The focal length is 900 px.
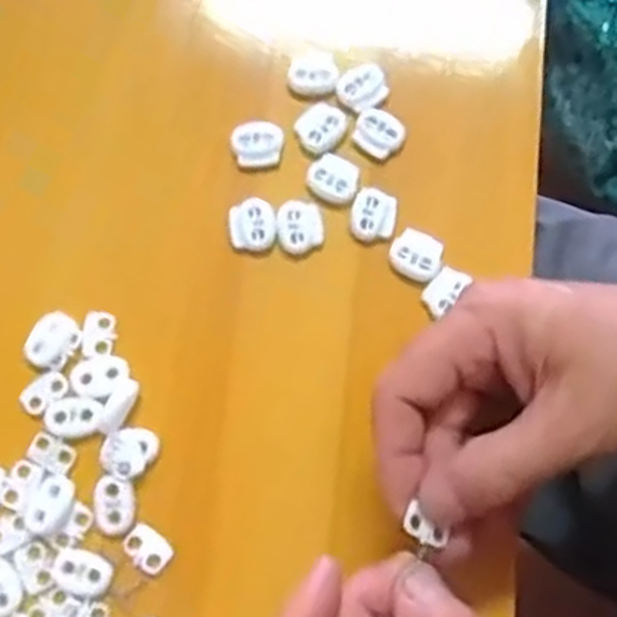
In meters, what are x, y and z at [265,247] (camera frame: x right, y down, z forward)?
(-0.017, -0.026, 0.386)

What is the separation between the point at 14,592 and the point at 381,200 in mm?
210

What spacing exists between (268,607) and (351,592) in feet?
0.22

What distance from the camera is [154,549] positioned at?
36.7cm

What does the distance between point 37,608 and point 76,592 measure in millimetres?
15

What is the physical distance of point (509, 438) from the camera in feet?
0.99

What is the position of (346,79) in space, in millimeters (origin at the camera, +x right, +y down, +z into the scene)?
(17, -102, 397)

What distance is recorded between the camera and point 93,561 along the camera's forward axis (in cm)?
36.6

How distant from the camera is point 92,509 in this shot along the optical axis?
371 mm

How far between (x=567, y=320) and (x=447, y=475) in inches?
2.62

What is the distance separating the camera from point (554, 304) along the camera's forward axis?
30.7 cm

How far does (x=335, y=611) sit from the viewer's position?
297 millimetres

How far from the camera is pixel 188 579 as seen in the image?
14.41 inches

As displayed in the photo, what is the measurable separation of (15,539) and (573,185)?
49.9cm

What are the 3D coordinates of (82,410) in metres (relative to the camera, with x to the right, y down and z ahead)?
(-0.089, 0.040, 0.377)

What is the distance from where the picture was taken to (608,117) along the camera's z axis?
0.67 meters

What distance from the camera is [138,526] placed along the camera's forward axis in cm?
36.9

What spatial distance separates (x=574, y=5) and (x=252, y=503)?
50.2cm
